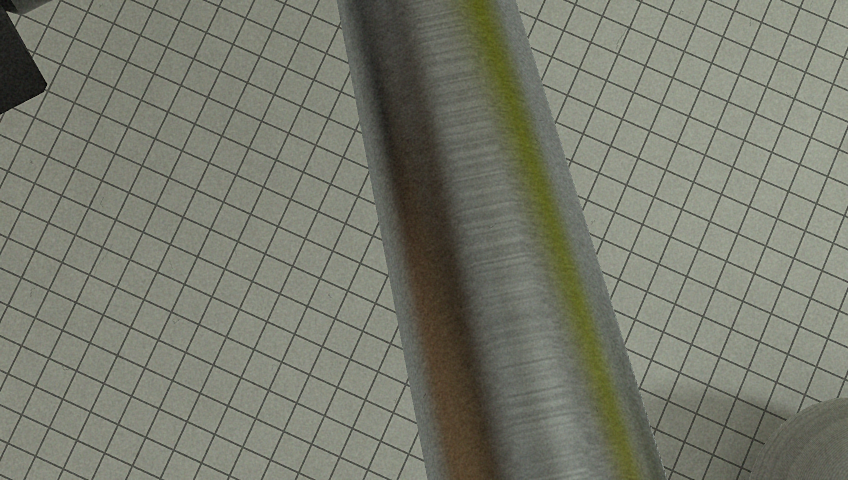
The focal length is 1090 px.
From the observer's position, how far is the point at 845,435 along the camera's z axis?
33.2cm

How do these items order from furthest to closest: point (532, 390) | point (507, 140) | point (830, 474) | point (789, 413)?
1. point (789, 413)
2. point (830, 474)
3. point (507, 140)
4. point (532, 390)

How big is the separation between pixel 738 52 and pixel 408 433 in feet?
0.61

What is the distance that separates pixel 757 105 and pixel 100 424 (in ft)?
0.87

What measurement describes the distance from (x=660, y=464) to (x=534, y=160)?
0.199ft

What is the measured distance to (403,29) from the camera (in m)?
0.22

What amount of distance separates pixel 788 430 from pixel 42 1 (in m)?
0.26

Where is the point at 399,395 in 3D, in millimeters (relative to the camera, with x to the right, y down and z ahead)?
(-9, 56, 390)

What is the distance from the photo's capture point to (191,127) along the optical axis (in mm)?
401

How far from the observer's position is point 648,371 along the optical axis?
15.41 inches

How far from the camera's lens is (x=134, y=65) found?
40.4 cm

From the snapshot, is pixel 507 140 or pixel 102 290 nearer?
pixel 507 140

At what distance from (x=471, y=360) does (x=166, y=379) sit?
0.23 m

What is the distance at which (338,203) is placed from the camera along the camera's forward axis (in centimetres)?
39.8

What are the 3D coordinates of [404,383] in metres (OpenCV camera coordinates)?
(-0.007, 0.051, 0.391)

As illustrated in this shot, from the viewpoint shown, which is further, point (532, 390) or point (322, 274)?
point (322, 274)

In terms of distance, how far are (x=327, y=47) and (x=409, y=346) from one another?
228 millimetres

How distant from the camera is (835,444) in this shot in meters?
0.33

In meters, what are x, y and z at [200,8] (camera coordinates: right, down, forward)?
(-0.083, -0.086, 0.406)

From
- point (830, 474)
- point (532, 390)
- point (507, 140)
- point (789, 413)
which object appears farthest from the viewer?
point (789, 413)

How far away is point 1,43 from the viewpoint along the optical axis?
0.27m

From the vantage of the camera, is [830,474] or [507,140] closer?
[507,140]

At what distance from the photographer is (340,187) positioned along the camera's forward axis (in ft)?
1.31
